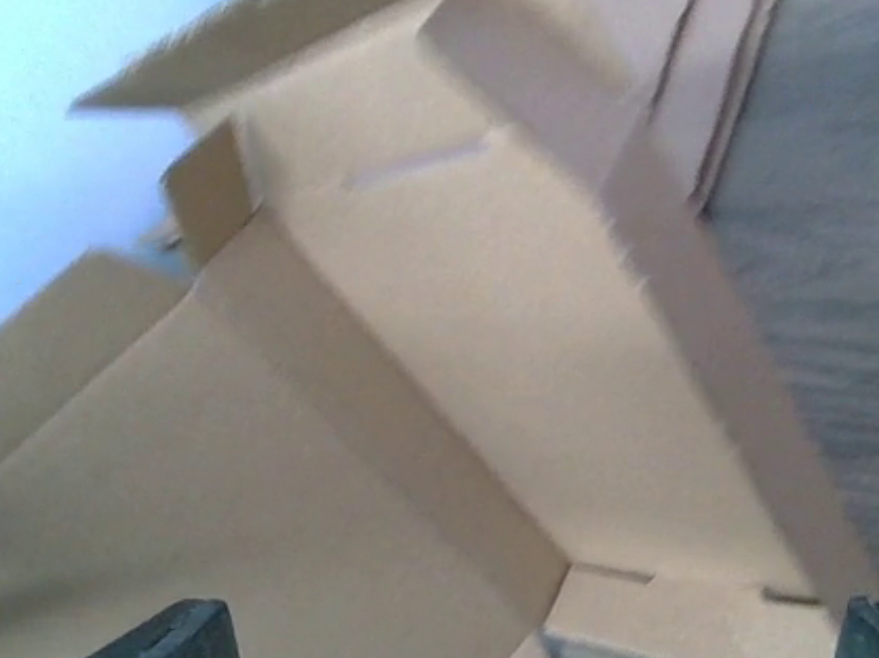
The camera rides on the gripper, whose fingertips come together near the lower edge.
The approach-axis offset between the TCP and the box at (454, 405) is 180mm.
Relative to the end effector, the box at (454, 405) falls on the left.
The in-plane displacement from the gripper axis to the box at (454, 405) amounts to 28mm left and 67mm down.
